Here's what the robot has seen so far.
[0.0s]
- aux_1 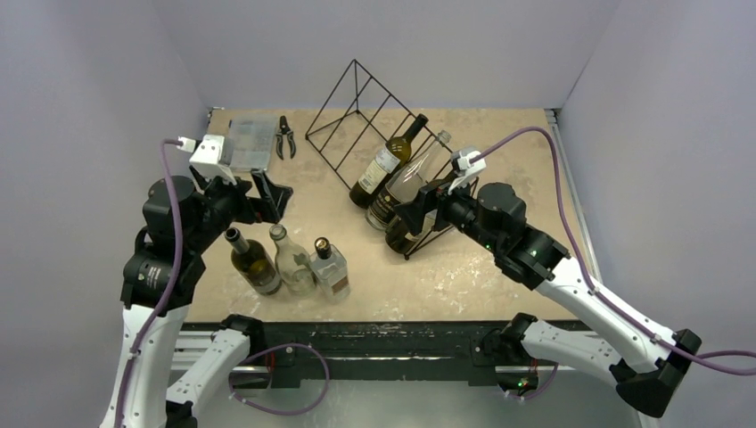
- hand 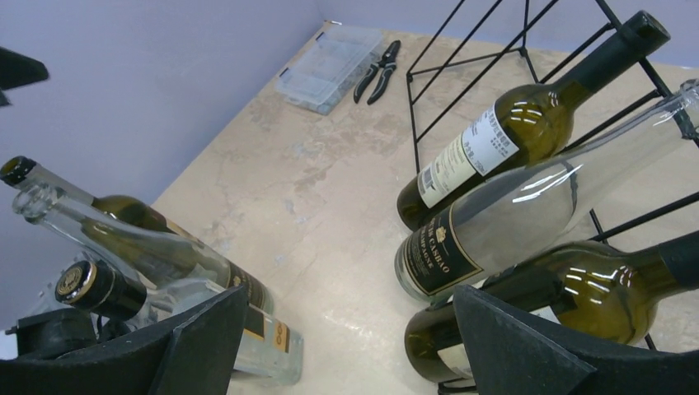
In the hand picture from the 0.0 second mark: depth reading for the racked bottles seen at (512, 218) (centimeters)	29
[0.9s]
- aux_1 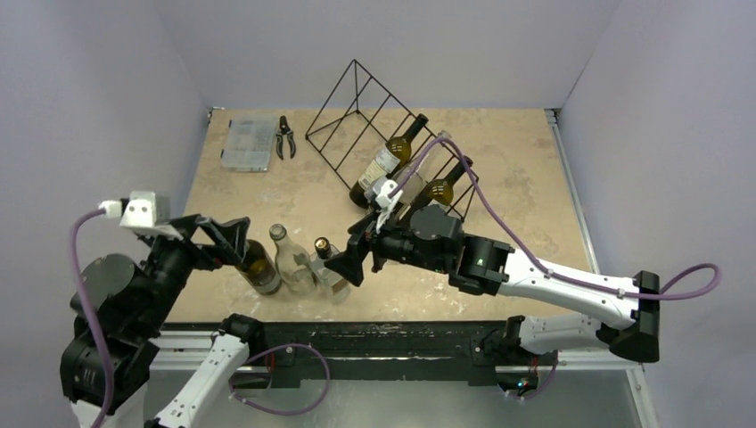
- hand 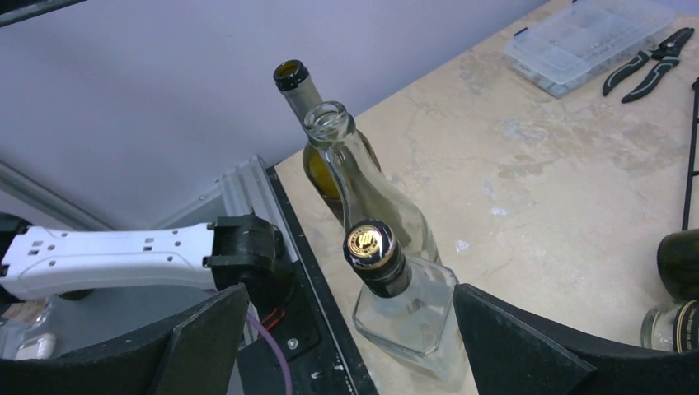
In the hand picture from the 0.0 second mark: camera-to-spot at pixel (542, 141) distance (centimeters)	30
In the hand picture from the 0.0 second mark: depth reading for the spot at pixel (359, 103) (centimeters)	66
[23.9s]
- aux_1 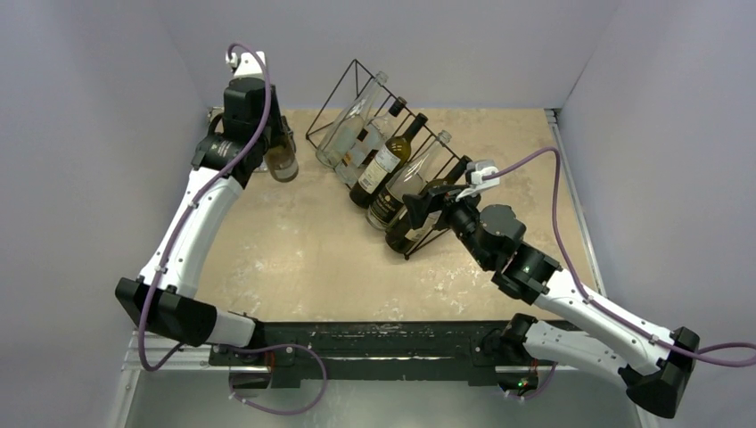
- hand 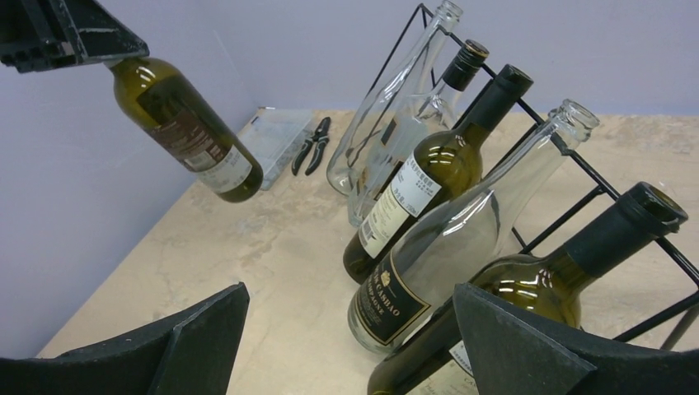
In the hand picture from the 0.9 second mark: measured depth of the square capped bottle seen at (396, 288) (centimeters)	21
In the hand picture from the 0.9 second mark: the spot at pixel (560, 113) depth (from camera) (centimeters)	53
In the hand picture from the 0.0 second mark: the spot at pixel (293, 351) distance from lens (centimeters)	42
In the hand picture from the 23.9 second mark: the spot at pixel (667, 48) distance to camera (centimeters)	48
